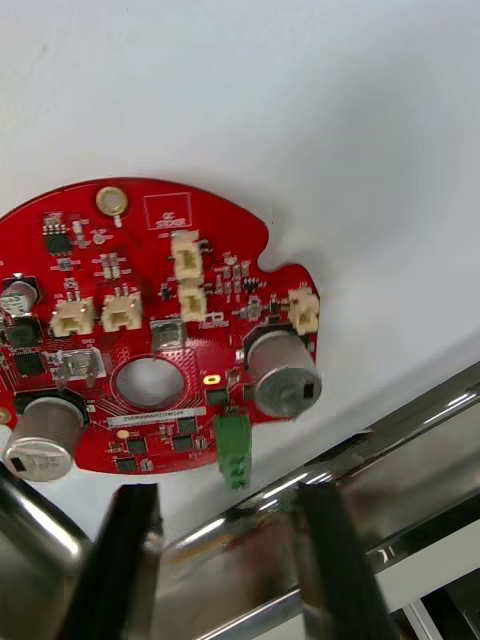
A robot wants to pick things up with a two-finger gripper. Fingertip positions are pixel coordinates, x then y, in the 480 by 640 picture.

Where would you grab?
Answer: [[205, 340], [347, 350]]

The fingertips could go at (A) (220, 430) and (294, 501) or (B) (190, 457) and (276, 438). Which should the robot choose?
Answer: B

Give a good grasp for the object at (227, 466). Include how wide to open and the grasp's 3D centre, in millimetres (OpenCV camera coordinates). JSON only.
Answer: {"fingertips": [[175, 443], [281, 433]], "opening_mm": 31, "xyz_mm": [0, 38, 115]}

